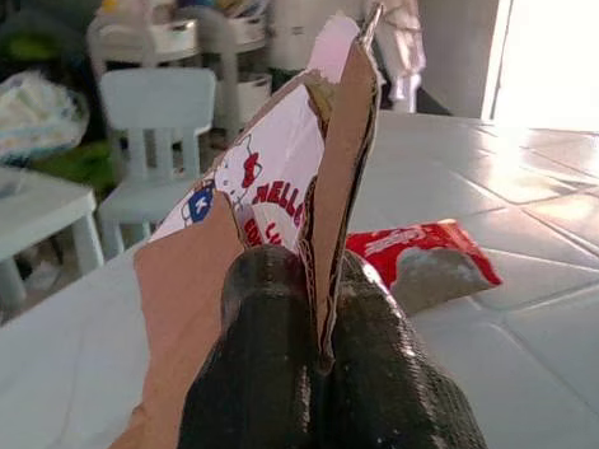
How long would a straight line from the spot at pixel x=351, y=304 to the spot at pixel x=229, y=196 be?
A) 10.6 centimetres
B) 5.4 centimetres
A) 10.6 centimetres
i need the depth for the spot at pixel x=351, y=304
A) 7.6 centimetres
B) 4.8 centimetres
A) 7.6 centimetres
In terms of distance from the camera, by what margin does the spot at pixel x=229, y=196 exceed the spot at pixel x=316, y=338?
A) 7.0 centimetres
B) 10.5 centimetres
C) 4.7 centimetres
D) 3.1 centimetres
B) 10.5 centimetres
